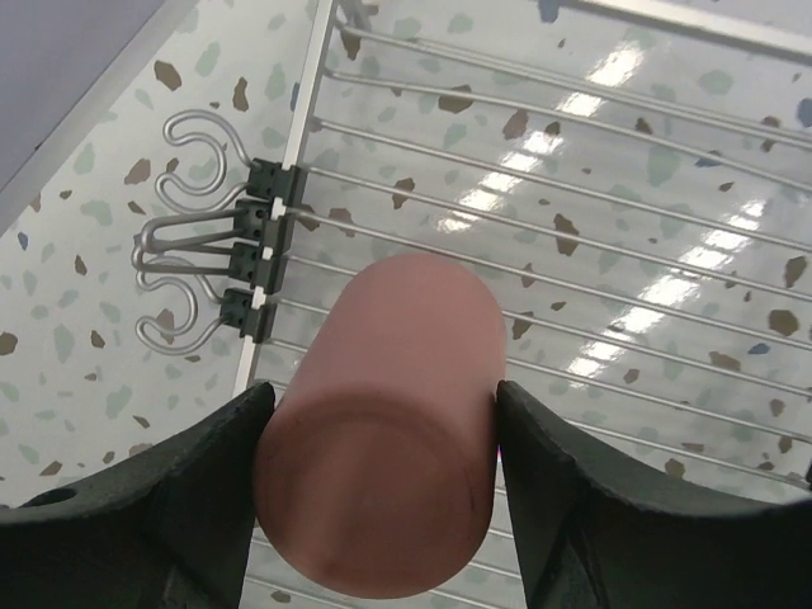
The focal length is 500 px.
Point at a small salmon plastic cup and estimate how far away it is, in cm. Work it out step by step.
Position in the image: (376, 462)
Endpoints: (274, 415), (494, 435)
Apparent size = sqrt((494 - 274)^2 + (435 - 415)^2) = 221 px
Real size: about 5.5 cm
Distance from the camera = focal length * real size / apparent size = 500 * 5.5 / 221 = 12.4 cm
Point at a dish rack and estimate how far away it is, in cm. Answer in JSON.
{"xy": [629, 221], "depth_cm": 29.0}
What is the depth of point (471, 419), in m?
0.12
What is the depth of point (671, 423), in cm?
30.2
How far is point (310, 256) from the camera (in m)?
0.30
